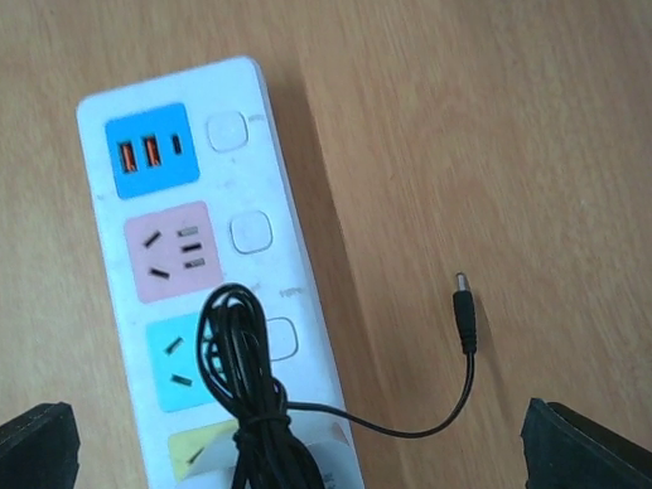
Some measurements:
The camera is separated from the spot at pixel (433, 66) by 9.1 in.
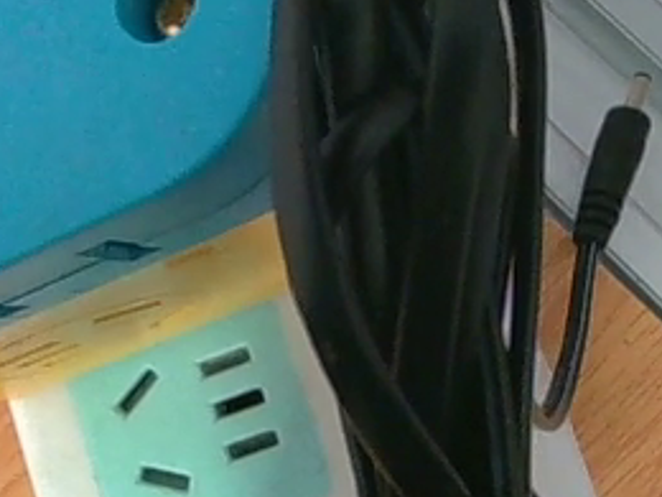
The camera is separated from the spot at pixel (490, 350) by 2.6 in.
